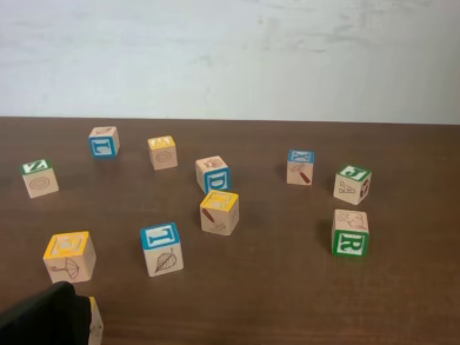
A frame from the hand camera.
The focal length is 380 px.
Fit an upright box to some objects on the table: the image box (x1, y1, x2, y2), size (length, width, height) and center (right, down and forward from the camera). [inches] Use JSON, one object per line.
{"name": "wooden alphabet block", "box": [141, 223, 184, 277], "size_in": [1.2, 1.1, 1.3], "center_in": [-2.3, 2.7, 13.6]}

